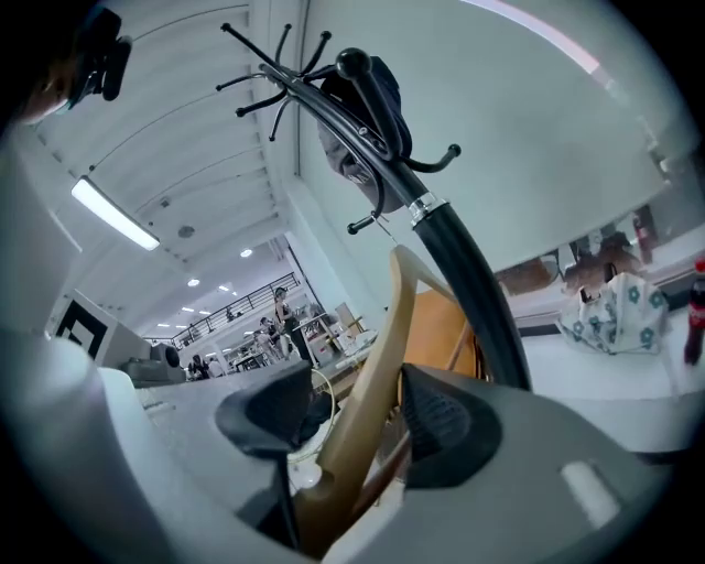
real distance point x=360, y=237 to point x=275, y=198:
1.8 meters.
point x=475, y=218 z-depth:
0.5 meters.
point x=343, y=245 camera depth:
1.7 meters.
